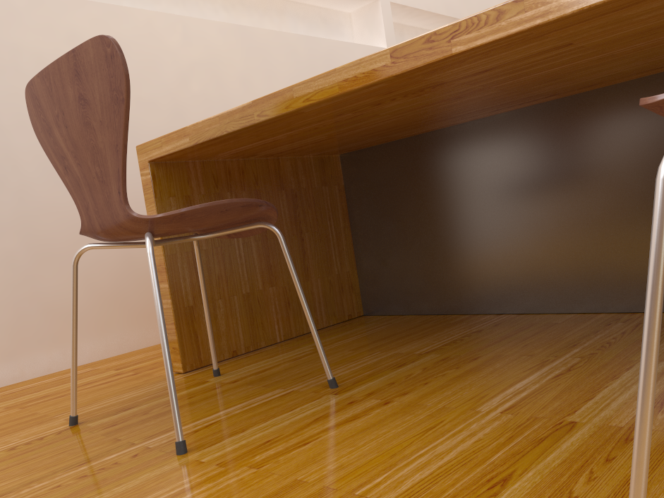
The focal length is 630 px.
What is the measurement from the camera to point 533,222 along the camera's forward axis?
1.68 metres

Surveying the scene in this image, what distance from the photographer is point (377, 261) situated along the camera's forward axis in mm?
2080

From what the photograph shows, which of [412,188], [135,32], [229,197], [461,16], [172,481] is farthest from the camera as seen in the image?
[461,16]

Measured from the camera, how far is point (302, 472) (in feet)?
2.81

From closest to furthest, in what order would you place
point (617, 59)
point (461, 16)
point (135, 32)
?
point (617, 59)
point (135, 32)
point (461, 16)

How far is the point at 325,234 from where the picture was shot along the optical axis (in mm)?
2056

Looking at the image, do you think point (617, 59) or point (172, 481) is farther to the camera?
point (617, 59)

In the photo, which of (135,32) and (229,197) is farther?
(135,32)

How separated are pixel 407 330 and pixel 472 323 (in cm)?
18

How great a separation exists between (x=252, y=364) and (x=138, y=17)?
1.40m

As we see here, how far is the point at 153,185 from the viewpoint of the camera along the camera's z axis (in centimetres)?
162

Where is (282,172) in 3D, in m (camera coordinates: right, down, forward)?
(-0.15, -0.24, 1.94)

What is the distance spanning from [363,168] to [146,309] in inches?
35.7

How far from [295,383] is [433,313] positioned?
719mm

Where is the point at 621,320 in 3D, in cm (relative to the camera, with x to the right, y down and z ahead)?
(69, 17, 147)

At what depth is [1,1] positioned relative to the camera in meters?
1.95

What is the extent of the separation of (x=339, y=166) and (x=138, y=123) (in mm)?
745

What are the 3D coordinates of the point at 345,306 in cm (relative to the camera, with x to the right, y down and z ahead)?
(5, 19, 210)

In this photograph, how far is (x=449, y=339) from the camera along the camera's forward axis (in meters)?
1.56

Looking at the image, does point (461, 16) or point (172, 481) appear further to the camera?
point (461, 16)

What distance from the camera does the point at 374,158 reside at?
2033 millimetres

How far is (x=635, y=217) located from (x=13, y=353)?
178 cm

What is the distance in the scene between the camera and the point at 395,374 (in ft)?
4.26
